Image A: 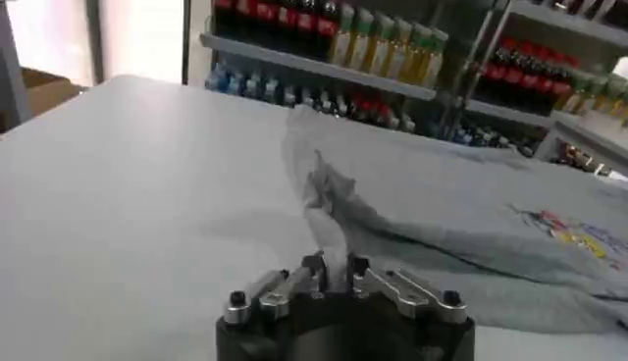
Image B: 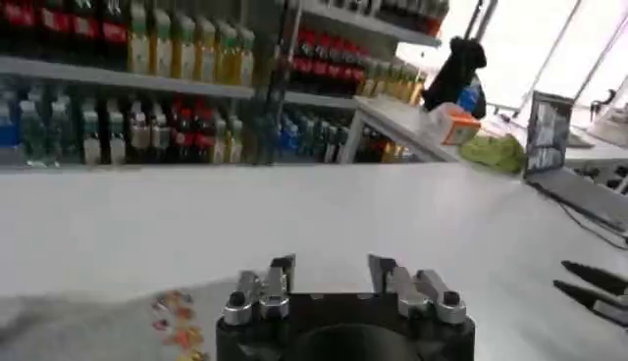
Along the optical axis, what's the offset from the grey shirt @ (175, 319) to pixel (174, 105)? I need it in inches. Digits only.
38.2

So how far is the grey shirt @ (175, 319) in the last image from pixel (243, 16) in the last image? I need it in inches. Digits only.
57.9

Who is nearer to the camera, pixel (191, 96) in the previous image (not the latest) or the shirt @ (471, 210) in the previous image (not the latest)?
shirt @ (471, 210) in the previous image (not the latest)

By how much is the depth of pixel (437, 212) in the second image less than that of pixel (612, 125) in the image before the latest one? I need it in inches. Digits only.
17.6

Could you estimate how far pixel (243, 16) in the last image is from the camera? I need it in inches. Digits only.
57.0

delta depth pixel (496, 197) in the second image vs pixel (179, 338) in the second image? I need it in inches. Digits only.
19.1

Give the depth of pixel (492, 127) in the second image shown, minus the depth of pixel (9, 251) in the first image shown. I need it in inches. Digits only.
52.5

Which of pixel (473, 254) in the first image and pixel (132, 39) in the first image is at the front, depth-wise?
pixel (473, 254) in the first image

